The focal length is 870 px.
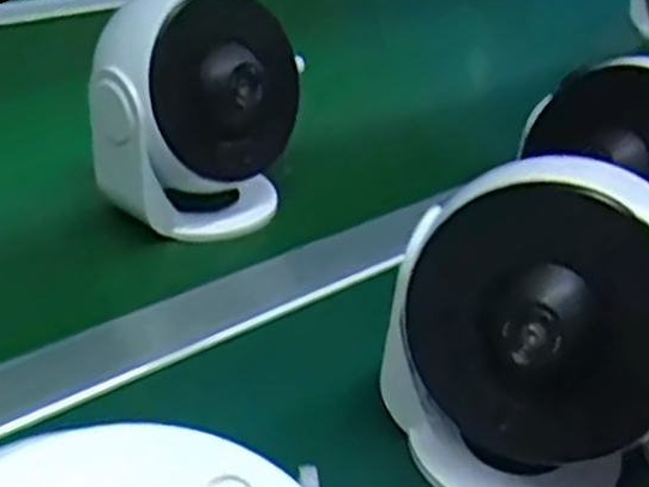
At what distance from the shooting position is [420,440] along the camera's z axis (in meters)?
0.341

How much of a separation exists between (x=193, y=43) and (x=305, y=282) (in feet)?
0.556

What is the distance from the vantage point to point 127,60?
0.423m

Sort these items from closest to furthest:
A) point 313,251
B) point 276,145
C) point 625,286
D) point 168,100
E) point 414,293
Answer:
point 625,286
point 414,293
point 168,100
point 276,145
point 313,251

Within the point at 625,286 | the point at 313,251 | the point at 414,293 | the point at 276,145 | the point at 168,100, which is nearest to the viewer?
the point at 625,286

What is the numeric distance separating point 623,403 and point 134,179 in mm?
265

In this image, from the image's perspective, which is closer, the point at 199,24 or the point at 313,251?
the point at 199,24

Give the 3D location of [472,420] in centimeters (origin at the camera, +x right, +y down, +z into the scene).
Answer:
(5.3, 6.4, 30.9)

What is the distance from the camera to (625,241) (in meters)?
0.277

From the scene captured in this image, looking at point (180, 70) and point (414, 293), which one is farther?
point (180, 70)

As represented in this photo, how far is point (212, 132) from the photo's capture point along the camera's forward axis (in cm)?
44.1

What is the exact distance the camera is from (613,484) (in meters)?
0.332

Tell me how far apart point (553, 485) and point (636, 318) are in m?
0.087

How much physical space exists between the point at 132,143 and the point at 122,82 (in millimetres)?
30

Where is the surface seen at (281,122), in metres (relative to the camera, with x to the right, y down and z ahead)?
(-0.023, -0.065, 0.479)

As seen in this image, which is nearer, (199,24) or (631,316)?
(631,316)

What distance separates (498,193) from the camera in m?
0.298

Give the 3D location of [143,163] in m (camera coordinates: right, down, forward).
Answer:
(-0.089, -0.039, 0.438)

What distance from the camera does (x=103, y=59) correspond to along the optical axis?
0.435 metres

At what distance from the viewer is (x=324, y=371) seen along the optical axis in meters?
0.354

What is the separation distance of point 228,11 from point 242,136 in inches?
2.43

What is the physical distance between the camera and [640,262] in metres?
0.276

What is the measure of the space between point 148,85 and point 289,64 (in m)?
0.087
